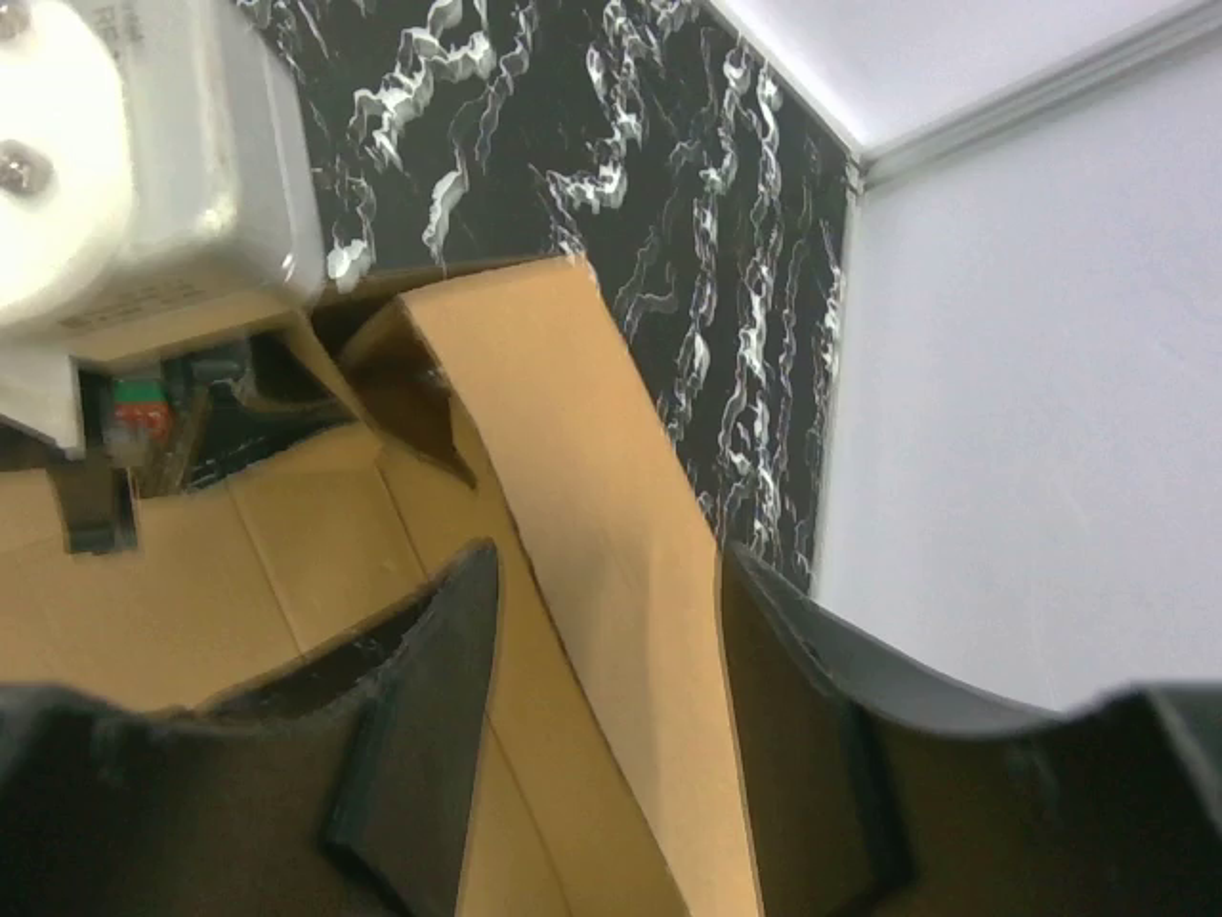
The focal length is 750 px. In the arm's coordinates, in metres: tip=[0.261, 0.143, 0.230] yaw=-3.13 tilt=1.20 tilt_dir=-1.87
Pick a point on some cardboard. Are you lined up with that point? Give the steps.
Cardboard: at (264, 564)
Going straight down, the gripper lands at: (557, 570)
Gap right in the image ≈ -0.021 m
Gap up in the image ≈ 0.014 m
Image right, in the arm's axes = (cos(yaw), sin(yaw)) = (cos(-3.13), sin(-3.13)) = (-1.000, -0.012)
Image up, in the arm's axes = (-sin(yaw), cos(yaw)) = (0.012, -1.000)
Move = gap right * image right + gap up * image up = -0.021 * (-1.000, -0.012) + 0.014 * (0.012, -1.000) = (0.021, -0.014) m
Target = tip + move = (0.261, 0.143) + (0.021, -0.014) = (0.282, 0.129) m
Distance to move = sqrt(0.021^2 + (-0.014)^2) = 0.025 m
Lined up (within 0.02 m)? 0.025 >= 0.02, so no
